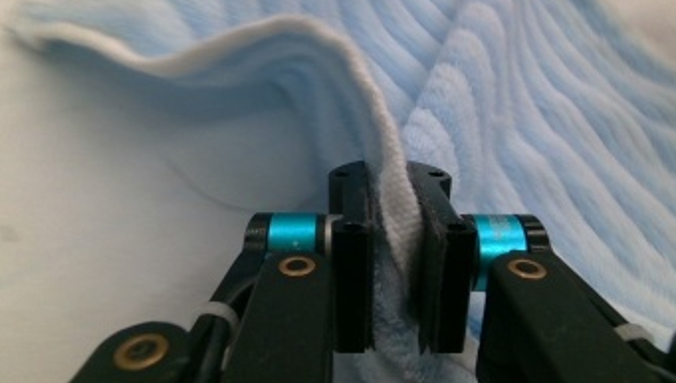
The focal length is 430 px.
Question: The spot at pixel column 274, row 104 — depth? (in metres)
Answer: Roughly 0.140 m

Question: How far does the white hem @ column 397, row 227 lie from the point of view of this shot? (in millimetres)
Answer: Roughly 88 mm

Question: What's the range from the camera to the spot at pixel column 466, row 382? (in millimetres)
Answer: Roughly 86 mm

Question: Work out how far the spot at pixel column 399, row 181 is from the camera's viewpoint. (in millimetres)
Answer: Roughly 93 mm

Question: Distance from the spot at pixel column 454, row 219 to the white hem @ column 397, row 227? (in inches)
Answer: Roughly 0.5 in

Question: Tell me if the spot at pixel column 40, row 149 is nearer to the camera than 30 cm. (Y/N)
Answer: Y

